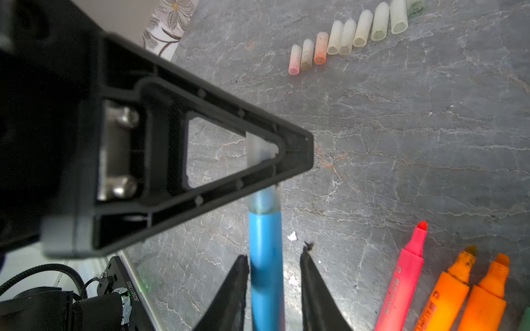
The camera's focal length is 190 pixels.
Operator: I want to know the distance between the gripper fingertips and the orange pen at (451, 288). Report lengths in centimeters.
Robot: The gap is 13.8 centimeters.
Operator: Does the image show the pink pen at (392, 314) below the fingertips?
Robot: Yes.
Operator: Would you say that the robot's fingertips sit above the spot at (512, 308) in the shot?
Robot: Yes.
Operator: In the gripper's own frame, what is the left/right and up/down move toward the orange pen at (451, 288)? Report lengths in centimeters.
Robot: Go 12.8 centimeters to the right and 4.9 centimeters down.
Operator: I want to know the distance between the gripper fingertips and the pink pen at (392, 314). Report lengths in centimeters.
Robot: The gap is 12.3 centimeters.
